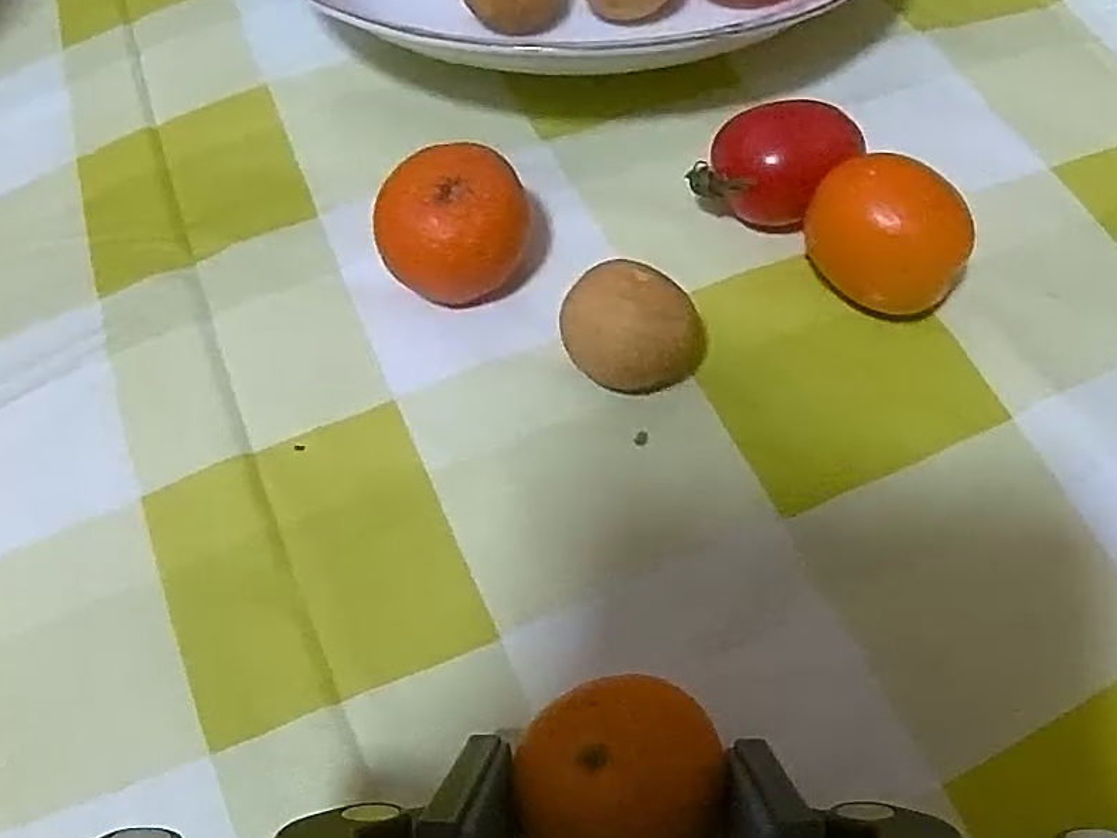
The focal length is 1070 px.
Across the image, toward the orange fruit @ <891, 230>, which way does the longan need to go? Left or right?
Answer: Right.
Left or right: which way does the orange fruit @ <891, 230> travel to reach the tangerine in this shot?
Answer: Left.
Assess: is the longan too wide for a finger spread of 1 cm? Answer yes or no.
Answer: Yes.
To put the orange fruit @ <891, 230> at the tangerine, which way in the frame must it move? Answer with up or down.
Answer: Down.
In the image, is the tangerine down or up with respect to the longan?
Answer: Down.
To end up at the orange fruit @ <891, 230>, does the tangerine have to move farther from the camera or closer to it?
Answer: Farther.
